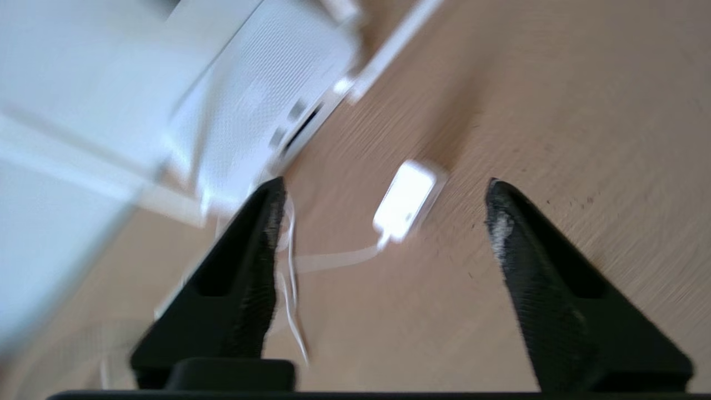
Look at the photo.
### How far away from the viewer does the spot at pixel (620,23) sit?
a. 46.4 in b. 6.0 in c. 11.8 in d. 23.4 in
c.

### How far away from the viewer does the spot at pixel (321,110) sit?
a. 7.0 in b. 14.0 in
b.

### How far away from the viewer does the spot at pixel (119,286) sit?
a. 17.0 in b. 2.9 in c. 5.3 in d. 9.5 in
a.

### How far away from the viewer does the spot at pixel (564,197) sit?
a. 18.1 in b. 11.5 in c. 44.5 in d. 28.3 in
b.

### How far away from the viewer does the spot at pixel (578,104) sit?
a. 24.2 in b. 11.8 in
b.

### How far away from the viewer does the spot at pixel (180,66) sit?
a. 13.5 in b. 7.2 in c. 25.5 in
a.

